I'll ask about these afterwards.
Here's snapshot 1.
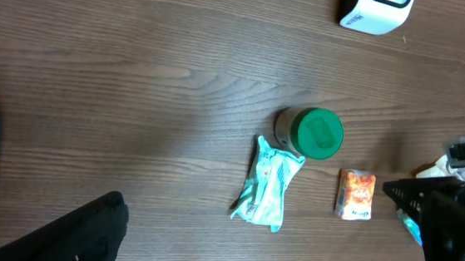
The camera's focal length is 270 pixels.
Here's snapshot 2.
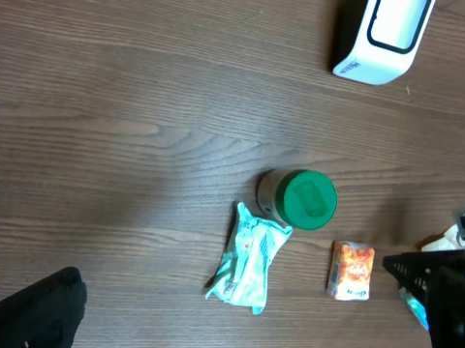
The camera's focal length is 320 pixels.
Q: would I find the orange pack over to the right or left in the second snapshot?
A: right
